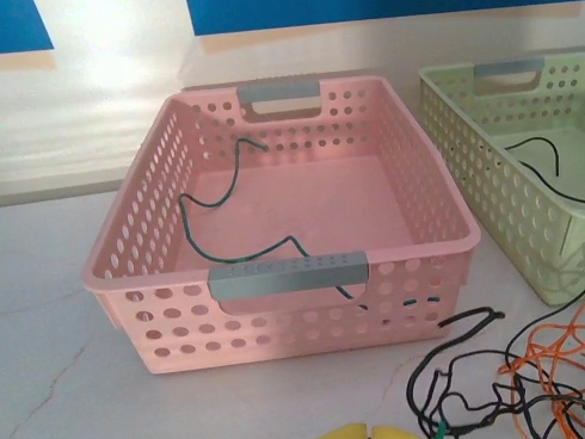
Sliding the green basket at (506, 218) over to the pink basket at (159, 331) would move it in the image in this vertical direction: down.
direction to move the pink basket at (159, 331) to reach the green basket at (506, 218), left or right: right
